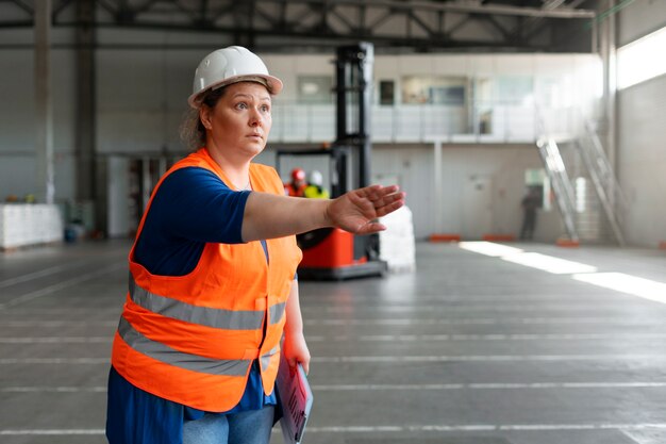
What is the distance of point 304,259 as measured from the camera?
12891mm

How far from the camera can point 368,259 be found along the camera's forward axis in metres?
13.7

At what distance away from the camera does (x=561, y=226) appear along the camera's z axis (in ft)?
84.0

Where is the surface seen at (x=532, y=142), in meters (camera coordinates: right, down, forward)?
(7.72, -3.09, 25.80)

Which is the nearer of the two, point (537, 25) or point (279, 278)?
point (279, 278)

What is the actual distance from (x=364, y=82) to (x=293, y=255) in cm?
1169

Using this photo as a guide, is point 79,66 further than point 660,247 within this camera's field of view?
Yes

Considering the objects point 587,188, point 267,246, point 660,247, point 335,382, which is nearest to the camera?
point 267,246

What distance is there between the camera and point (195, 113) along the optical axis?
6.22 ft

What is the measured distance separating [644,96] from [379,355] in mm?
19101

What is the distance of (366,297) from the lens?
34.3 ft

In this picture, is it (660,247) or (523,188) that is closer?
(660,247)

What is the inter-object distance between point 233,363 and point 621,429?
3.53m

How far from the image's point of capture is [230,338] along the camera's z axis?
1.70m

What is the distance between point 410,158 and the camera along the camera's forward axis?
2766cm

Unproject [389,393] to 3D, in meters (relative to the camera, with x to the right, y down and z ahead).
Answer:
(0.44, 1.33, 5.16)

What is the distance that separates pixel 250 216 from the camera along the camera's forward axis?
57.1 inches

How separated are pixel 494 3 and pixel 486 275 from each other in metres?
20.0

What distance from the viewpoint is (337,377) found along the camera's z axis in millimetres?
5648

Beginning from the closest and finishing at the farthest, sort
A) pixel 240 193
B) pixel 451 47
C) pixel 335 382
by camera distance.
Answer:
pixel 240 193
pixel 335 382
pixel 451 47

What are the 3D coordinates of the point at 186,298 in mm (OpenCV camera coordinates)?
(-362, 190, 1652)

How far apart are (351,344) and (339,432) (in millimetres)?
2693

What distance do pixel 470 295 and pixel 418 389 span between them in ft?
18.4
